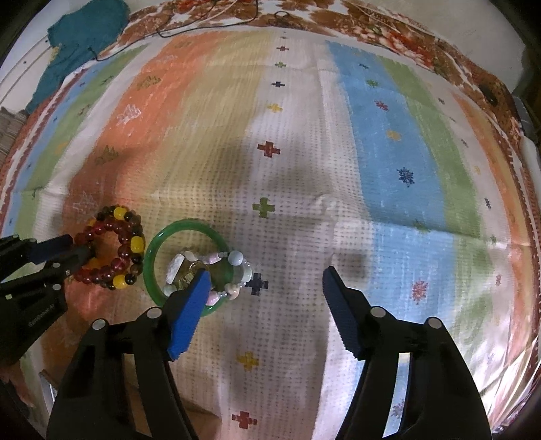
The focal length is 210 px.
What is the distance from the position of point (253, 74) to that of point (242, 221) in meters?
0.201

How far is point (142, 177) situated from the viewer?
0.164 m

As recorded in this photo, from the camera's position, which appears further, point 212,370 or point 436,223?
point 436,223

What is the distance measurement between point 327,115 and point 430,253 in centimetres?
17.3

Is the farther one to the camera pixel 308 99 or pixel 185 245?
pixel 308 99

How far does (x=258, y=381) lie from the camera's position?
0.114m

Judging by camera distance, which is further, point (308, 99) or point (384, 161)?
point (308, 99)

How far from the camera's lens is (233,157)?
17.0cm

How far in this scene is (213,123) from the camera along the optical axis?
0.616 feet

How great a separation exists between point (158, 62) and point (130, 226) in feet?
0.961

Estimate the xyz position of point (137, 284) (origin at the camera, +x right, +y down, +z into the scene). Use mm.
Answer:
(-106, 51, 137)

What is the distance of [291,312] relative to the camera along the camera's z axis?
0.434ft

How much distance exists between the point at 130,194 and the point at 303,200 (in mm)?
152

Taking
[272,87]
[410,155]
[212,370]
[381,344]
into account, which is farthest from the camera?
[272,87]

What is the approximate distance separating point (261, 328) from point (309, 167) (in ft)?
0.431

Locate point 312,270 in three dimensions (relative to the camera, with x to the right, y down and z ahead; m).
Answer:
(0.030, 0.034, 0.141)

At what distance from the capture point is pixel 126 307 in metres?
0.129

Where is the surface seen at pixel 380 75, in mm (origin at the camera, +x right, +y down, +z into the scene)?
(187, -246, 250)

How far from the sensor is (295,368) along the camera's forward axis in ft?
0.386

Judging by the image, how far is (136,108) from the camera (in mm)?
199

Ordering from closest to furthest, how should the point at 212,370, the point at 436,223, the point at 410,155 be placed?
the point at 212,370, the point at 436,223, the point at 410,155

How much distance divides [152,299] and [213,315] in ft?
0.165

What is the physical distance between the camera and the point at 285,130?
0.184 m
